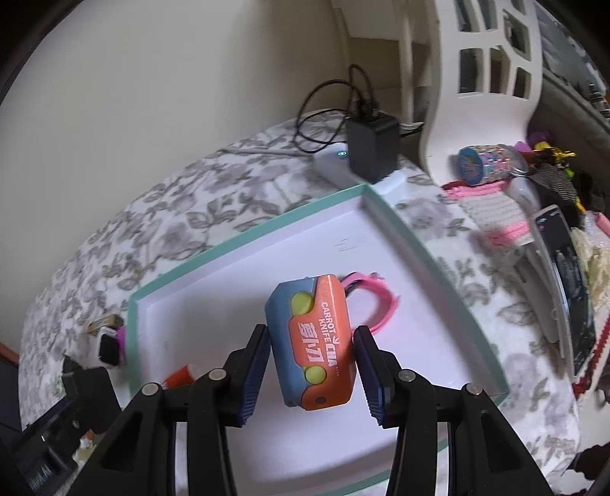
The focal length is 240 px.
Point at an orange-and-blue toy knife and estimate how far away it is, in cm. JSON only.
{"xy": [314, 343], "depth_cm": 10.9}
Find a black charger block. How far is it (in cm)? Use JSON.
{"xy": [371, 147], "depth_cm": 18.7}
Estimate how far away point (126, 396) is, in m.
0.180
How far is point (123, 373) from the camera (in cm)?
19.7
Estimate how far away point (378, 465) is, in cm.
12.2
